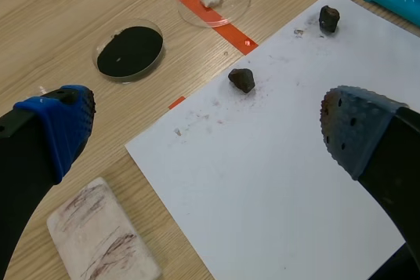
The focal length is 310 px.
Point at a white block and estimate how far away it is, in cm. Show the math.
Location: (104, 243)
Endpoints: (65, 268), (132, 225)
Apparent span = √((132 - 65)² + (268 - 225)²) = 80 px
Real span ≈ 6.3 cm
Depth = focal length · real span / apparent span = 310 · 6.3 / 80 = 24.4 cm
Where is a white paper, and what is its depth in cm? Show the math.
Location: (295, 173)
Endpoints: (245, 57), (391, 254)
Apparent span = √((391 - 245)² + (254 - 57)²) = 245 px
Real span ≈ 21.2 cm
Depth = focal length · real span / apparent span = 310 · 21.2 / 245 = 26.8 cm
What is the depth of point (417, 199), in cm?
7.7
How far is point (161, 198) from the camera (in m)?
0.28
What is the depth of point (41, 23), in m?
0.44
